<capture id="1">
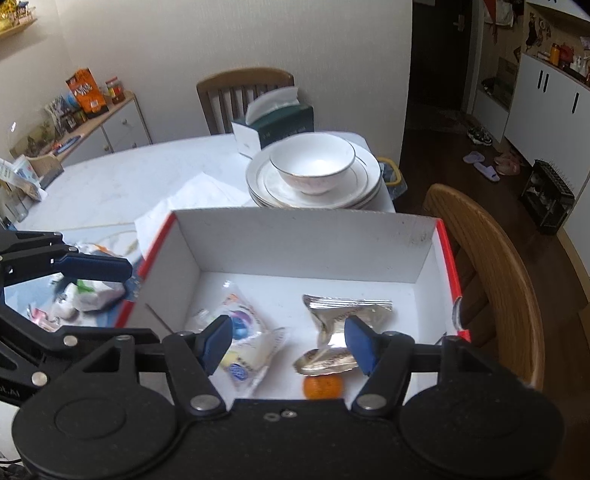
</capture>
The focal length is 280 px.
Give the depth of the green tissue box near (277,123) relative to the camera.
Estimated at 49.3 centimeters.

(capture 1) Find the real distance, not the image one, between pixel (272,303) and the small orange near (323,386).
They're about 12.3 centimeters apart.

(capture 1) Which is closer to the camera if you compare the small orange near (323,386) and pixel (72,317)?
The small orange near (323,386) is the nearer one.

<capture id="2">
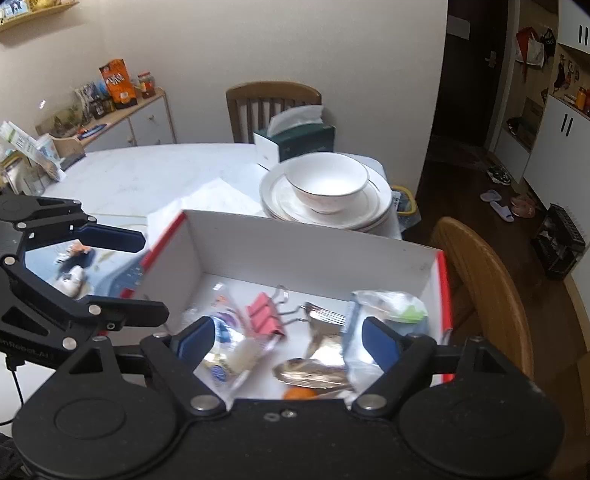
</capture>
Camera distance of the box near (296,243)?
It's about 29.0 centimeters away.

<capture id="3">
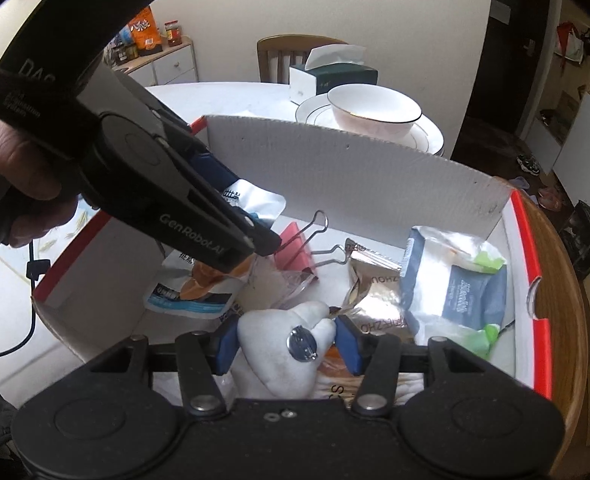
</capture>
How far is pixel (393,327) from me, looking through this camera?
Somewhere near 17.4 centimeters.

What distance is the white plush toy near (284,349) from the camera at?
It's about 11.8 centimeters away.

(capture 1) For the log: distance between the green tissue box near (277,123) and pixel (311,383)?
About 43.7 centimeters apart.

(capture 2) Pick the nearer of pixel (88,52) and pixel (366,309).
Should be pixel (366,309).

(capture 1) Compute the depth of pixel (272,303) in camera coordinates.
32.0 centimeters, roughly.

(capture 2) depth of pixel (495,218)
The depth is 163.2 centimeters.

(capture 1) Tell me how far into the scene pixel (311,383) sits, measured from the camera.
Approximately 22.7 centimeters.

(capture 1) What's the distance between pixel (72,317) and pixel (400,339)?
Estimated: 44.5 centimeters.

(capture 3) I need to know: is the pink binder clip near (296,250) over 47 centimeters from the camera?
No.

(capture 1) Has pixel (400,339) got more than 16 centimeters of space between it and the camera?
No.

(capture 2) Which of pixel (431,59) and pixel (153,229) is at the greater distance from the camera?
Pixel (431,59), I'd say.

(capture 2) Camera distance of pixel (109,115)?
The depth is 101.0 centimeters.

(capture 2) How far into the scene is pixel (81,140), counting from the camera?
Around 79.6 centimeters.

